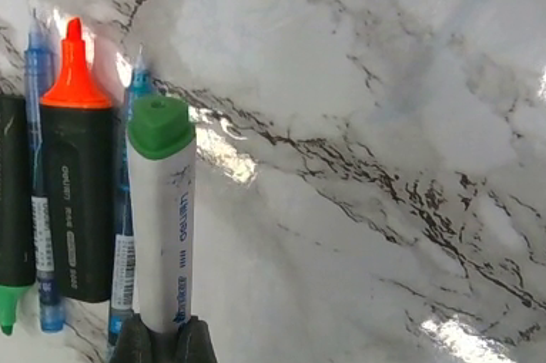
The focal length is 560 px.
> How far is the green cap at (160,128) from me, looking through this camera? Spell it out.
ten centimetres
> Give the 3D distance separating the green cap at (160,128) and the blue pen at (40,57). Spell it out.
twelve centimetres
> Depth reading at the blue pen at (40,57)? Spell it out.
twenty centimetres
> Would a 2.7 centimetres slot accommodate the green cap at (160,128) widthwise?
yep
